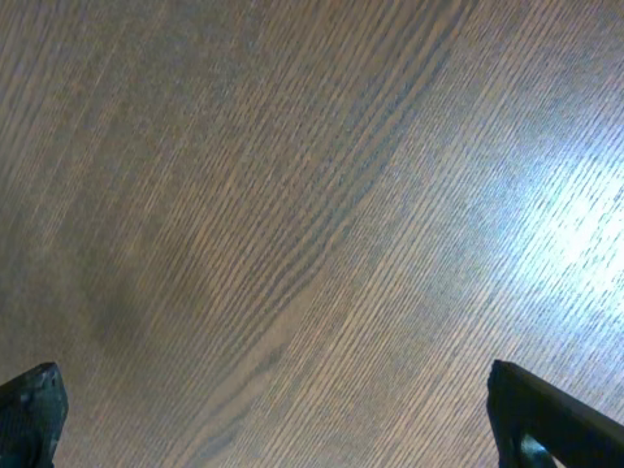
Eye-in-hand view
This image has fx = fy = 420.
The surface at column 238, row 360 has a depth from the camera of twenty-one centimetres.
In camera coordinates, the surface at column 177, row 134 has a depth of twenty centimetres.
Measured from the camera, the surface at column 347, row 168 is twenty centimetres away.
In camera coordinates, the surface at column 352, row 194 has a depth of twenty-one centimetres.
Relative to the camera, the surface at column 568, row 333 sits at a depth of twenty-one centimetres.
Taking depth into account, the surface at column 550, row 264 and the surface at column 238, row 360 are sixteen centimetres apart.
